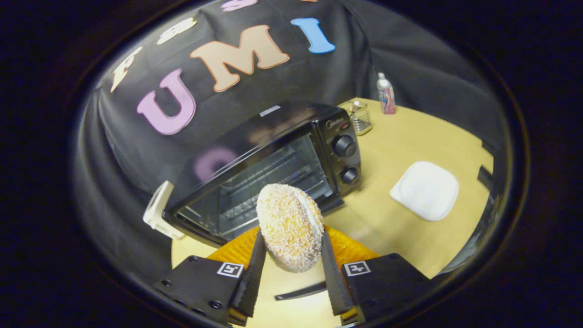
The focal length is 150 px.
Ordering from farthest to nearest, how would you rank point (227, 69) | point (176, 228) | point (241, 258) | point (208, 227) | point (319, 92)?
point (319, 92)
point (227, 69)
point (208, 227)
point (176, 228)
point (241, 258)

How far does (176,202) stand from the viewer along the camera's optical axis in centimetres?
16.1

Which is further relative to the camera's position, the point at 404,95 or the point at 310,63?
the point at 404,95

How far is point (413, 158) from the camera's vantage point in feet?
0.940

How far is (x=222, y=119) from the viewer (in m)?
0.550

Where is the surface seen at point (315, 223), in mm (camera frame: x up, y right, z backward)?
(-51, 17, -115)

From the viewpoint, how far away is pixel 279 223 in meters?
0.111

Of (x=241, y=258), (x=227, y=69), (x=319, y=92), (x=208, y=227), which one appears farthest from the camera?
(x=319, y=92)

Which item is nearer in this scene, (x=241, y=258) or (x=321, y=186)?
(x=241, y=258)

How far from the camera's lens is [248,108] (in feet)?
1.853

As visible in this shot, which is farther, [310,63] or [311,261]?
[310,63]

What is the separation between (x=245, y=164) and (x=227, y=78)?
0.541m

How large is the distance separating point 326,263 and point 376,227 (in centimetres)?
18.7

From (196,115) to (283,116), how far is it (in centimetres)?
49.0

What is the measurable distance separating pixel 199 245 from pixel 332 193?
0.406 metres

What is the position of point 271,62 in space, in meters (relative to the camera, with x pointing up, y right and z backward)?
(0.520, -0.102, -0.465)

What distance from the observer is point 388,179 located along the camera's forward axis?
28.2cm

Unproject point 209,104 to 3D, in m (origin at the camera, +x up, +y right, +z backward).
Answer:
(0.311, -0.354, -0.484)

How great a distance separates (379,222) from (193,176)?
33.1 centimetres

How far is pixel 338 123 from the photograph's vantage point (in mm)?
182

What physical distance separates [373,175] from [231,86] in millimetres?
619

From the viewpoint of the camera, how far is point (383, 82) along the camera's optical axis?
38.2cm

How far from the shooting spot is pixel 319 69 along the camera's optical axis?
555mm
